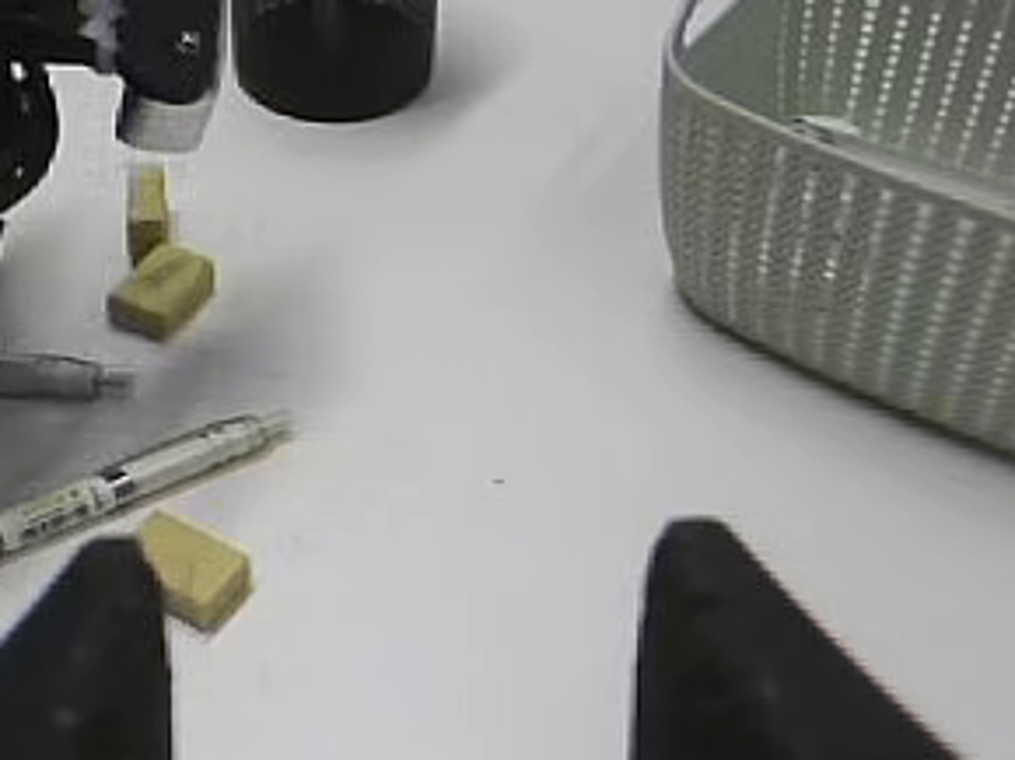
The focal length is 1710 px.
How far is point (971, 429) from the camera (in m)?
0.514
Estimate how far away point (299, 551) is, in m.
0.477
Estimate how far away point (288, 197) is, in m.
0.602
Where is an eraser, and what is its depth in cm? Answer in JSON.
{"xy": [197, 569], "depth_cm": 45.5}
